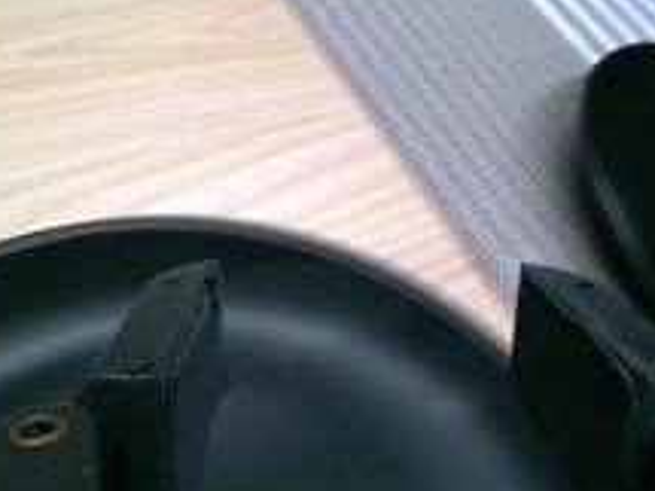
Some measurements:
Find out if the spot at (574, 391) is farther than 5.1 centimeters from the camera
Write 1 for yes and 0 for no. 1
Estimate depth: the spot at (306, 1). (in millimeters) around 309 millimeters
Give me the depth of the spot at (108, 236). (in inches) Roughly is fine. around 6 inches
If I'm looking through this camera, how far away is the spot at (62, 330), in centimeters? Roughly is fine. around 16 centimeters
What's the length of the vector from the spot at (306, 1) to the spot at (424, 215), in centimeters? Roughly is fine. around 12 centimeters
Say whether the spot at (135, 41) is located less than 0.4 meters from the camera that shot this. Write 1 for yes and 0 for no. 1
